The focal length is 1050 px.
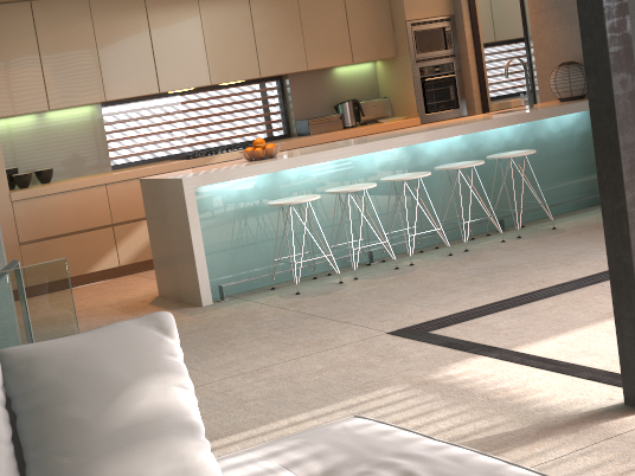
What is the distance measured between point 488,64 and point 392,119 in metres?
2.02

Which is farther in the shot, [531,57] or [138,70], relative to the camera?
[531,57]

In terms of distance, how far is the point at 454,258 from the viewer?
766 centimetres

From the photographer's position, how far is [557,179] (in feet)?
29.5

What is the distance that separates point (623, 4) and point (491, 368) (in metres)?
1.75

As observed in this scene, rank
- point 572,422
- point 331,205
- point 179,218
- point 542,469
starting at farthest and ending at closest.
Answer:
point 331,205, point 179,218, point 572,422, point 542,469

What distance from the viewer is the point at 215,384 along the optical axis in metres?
5.19

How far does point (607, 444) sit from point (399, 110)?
24.1 ft

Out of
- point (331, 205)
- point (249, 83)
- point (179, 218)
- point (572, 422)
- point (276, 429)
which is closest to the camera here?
point (572, 422)

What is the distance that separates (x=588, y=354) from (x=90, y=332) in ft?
9.70

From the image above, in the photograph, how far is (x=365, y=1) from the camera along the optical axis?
34.2 feet

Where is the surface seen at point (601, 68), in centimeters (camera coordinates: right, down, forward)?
(102, -61, 389)

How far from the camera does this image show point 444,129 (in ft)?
26.8

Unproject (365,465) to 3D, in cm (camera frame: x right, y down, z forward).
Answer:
(12, 59, 273)

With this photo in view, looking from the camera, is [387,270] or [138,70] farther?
[138,70]

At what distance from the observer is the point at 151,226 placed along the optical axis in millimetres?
7737

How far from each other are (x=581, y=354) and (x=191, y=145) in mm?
5904

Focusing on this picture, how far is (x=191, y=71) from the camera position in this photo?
9512mm

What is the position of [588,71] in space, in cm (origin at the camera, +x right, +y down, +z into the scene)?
(98, -61, 395)

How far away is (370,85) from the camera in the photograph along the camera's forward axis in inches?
432

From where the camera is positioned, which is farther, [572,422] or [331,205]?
[331,205]

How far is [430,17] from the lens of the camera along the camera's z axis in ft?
34.7

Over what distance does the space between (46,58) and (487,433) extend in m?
6.07
